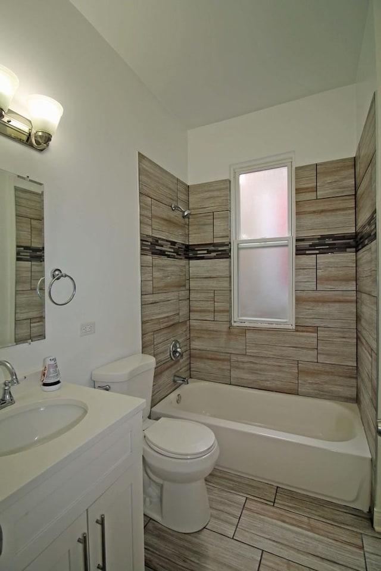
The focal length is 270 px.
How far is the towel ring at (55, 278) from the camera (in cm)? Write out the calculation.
Edge pixels: (59, 268), (59, 306)
Physical size ≈ 19.4 cm
Size in pixels = 306 - 268 = 38 px
Distance = focal length · physical size / size in pixels = 270 · 19.4 / 38 = 137.8 cm
